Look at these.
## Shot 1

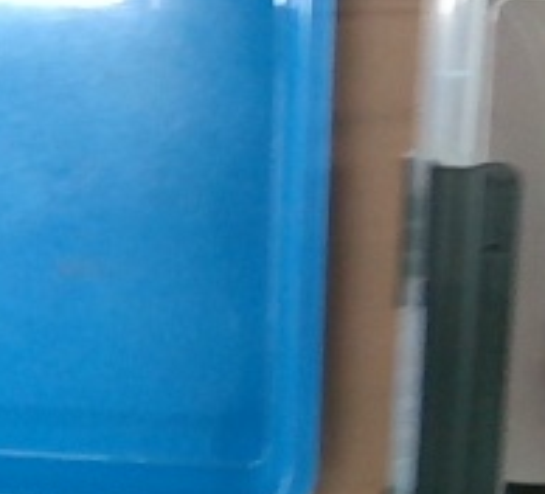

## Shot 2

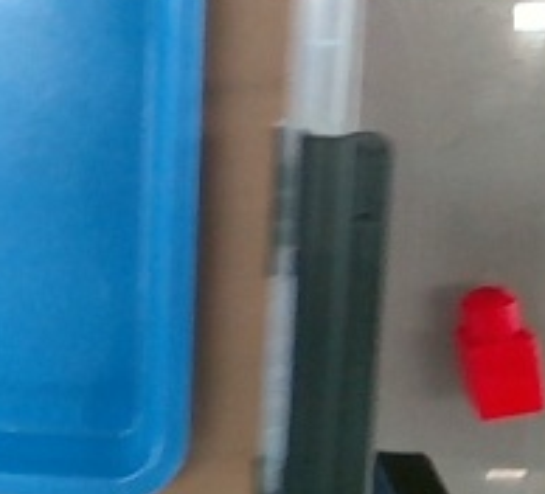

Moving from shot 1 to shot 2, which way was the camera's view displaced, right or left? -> Right
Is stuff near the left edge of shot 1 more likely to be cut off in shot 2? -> Yes
